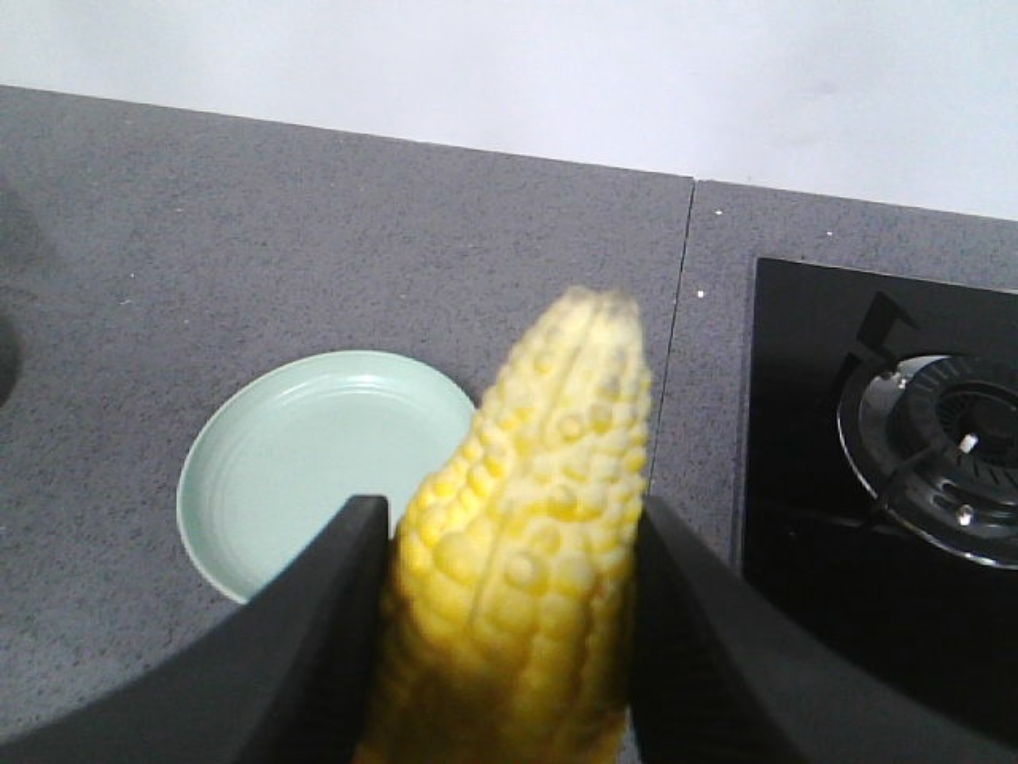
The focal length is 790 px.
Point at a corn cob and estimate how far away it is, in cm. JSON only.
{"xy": [506, 605], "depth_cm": 9.7}
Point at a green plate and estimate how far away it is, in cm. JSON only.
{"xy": [330, 428], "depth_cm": 55.4}
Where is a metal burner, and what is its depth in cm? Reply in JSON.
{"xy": [928, 425], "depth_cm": 51.3}
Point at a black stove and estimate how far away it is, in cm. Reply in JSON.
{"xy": [882, 529], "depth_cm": 50.2}
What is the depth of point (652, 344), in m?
0.610
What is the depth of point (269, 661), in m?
0.073
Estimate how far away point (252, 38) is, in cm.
76.5
